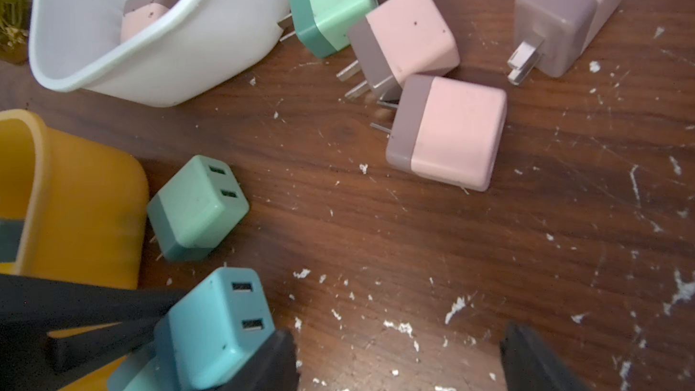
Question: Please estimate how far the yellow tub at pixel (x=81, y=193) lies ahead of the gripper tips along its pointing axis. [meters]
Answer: 0.099

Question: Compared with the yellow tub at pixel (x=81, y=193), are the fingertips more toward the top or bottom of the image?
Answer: bottom

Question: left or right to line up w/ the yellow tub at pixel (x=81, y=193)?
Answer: left

